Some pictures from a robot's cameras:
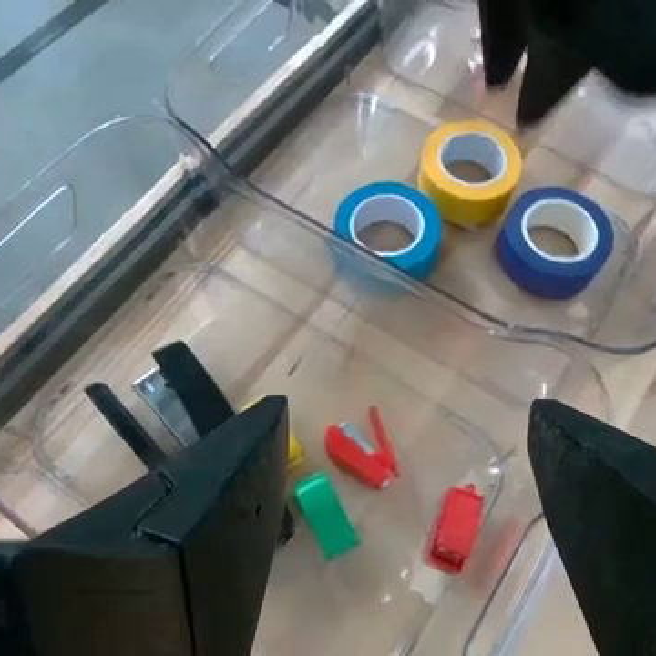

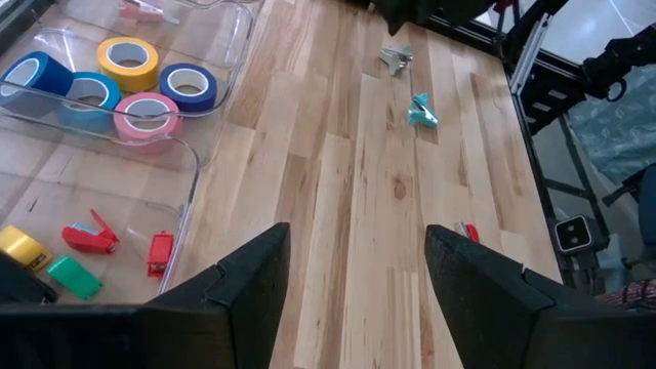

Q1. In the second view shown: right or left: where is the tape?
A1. left

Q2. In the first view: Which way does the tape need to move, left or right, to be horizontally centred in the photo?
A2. left

